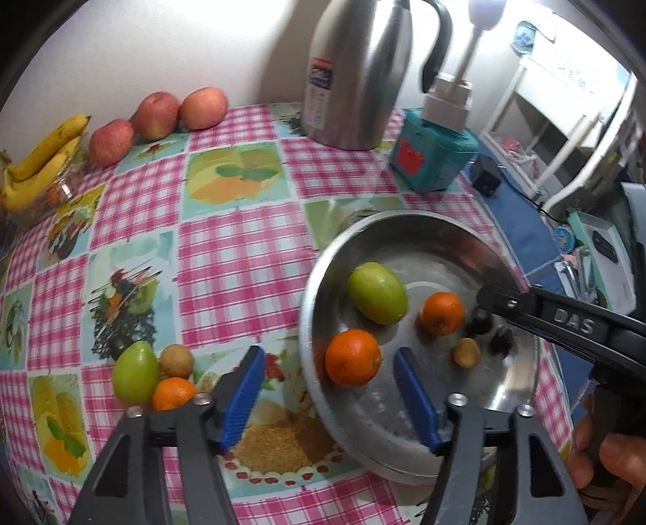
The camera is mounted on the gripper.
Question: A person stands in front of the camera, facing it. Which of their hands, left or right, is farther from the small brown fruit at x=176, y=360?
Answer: left

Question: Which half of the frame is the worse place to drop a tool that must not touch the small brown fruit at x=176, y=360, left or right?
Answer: left

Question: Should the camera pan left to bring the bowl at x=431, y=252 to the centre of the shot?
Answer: no

